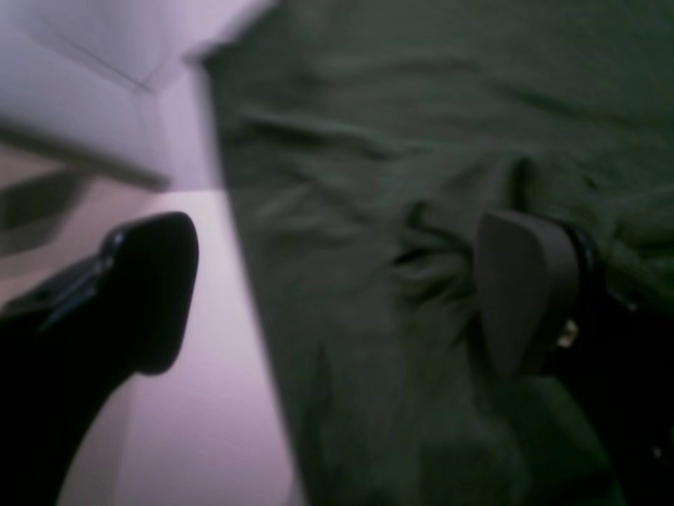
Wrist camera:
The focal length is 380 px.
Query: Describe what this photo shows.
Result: A dark green piece of cloth lies with wrinkles and folds across most of the view, beside a pale surface on the left. Two dark gripper fingers reach in from the left and right edges. The picture is dim and rather blurry.
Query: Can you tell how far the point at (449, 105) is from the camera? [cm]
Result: 21.6 centimeters
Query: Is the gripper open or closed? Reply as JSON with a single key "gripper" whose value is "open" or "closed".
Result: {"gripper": "open"}
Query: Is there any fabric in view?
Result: Yes, there is.
